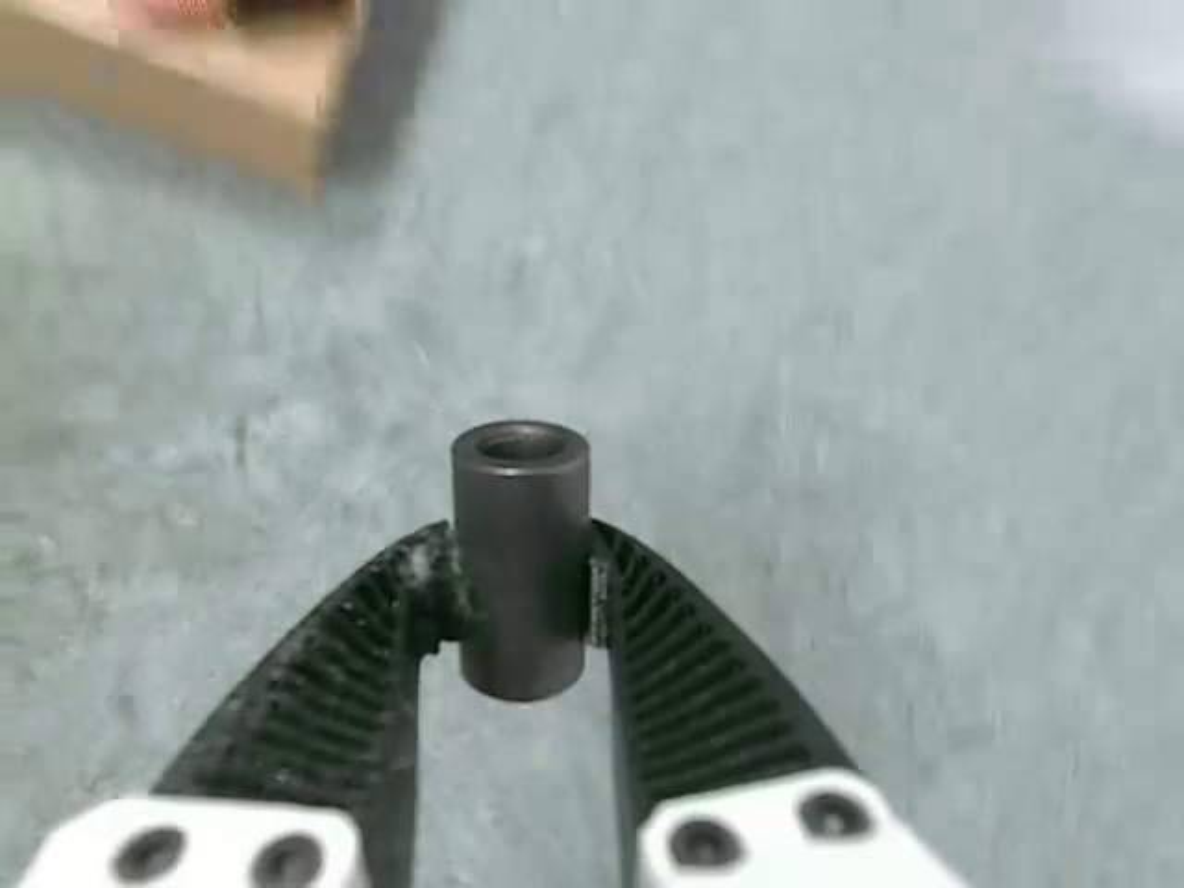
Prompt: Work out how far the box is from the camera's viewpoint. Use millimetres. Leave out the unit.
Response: 226

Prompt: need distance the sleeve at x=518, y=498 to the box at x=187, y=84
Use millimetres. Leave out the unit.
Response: 185

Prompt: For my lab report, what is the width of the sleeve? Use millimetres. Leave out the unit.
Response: 17

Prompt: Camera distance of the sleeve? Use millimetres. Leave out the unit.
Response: 106

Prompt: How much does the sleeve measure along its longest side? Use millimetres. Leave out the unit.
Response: 39

